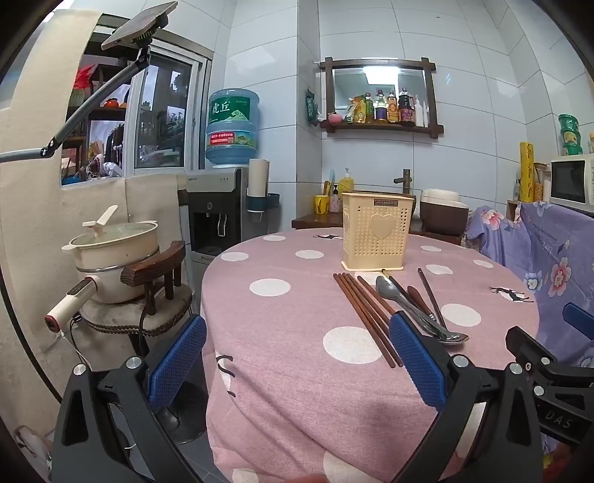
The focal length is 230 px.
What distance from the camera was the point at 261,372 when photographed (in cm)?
20.2

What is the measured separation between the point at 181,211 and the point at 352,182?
0.987m

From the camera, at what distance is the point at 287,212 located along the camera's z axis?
1153 millimetres

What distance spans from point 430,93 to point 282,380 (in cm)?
156.7

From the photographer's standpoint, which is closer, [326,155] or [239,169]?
[239,169]

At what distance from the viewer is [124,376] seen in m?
0.053

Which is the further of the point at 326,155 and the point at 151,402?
the point at 326,155

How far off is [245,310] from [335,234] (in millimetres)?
528

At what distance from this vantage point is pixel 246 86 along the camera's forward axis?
104.3 cm

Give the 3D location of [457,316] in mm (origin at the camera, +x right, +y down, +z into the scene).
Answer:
(237, 99, 267)

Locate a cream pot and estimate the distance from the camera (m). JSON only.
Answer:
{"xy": [116, 248], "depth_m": 0.408}

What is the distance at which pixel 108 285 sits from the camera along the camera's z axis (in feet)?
1.334

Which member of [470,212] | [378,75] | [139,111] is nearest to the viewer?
[139,111]

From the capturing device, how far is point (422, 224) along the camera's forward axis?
0.948m

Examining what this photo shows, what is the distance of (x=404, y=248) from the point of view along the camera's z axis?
443 mm

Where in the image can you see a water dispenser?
[217,208]

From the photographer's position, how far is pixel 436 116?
3.294 feet

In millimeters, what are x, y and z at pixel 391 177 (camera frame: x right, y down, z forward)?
(570, -437, 1261)

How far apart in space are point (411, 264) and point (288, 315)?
1.123 ft
